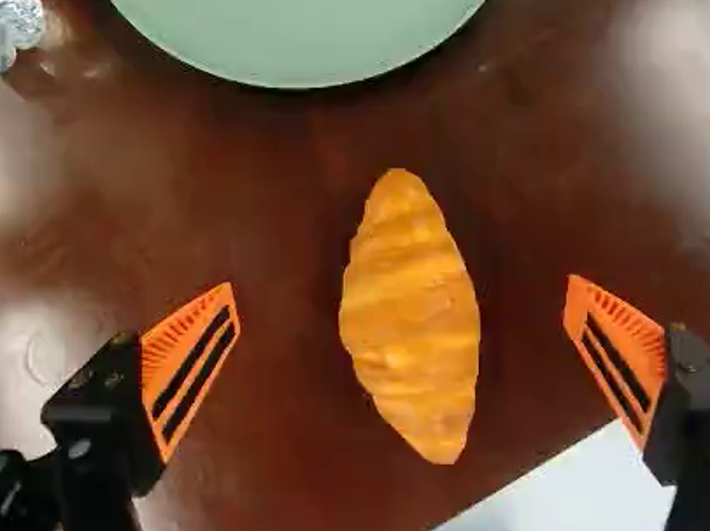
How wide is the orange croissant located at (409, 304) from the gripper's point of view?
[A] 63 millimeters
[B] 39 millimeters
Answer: A
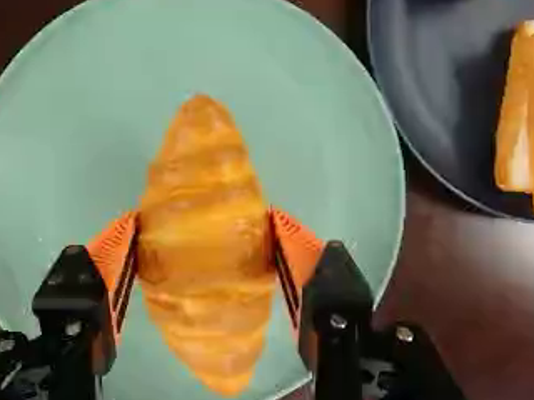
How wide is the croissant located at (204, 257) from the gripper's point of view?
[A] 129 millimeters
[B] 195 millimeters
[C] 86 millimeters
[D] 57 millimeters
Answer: D
